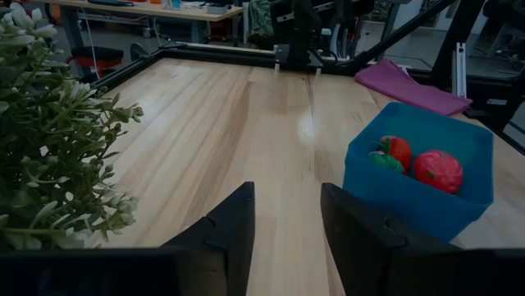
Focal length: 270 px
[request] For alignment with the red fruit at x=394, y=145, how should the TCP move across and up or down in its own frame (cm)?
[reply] right 13.9, down 4.2
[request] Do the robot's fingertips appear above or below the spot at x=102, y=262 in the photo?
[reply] above
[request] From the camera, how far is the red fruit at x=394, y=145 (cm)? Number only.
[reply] 30.4
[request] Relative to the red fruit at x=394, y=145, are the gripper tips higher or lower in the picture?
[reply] lower
